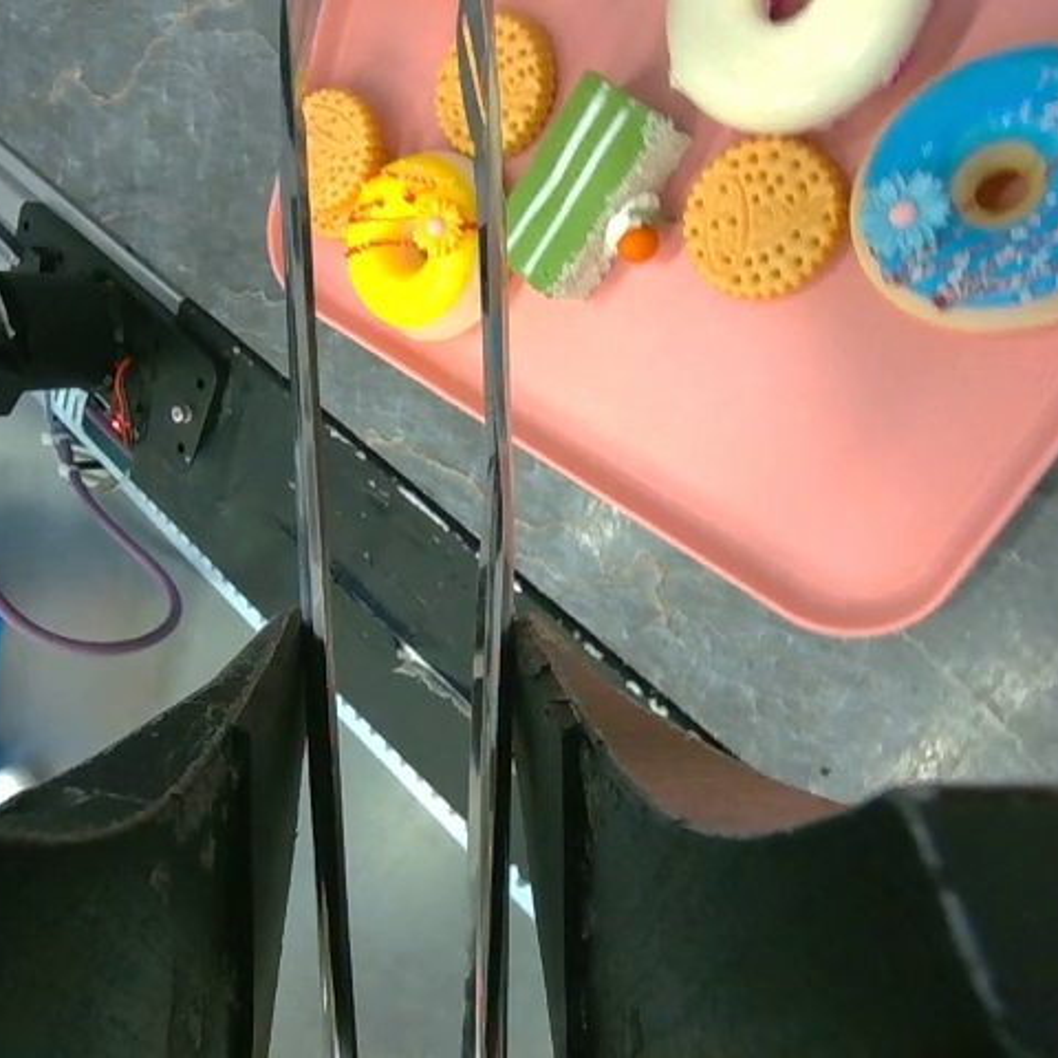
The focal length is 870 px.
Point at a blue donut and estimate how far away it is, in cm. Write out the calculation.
Location: (988, 208)
Opposite edges: (989, 58), (989, 325)
Apparent size = 325 − 58 = 267 px
Real size ≈ 6.3 cm
Distance = focal length × real size / apparent size = 870 × 6.3 / 267 = 20.5 cm
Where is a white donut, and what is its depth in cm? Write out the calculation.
Location: (763, 76)
Opposite edges: (671, 67), (898, 67)
Apparent size = 898 − 671 = 227 px
Real size ≈ 6.0 cm
Distance = focal length × real size / apparent size = 870 × 6.0 / 227 = 23.0 cm
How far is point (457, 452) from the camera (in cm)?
36.5
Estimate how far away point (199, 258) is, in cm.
44.0
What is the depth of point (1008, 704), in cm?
25.7
